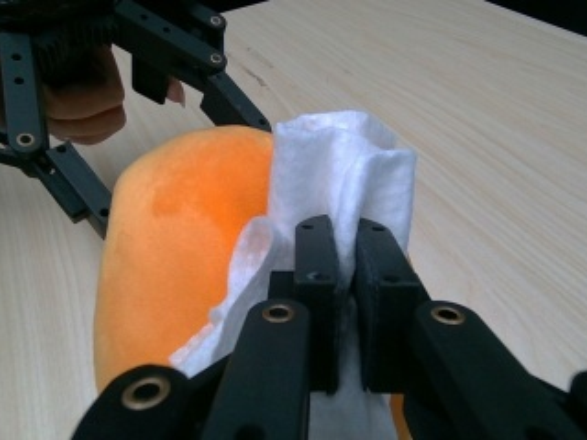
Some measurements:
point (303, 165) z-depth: 109 millimetres.
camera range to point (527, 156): 296 millimetres.
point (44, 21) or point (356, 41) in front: Point (44, 21).
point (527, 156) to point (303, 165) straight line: 257 millimetres.
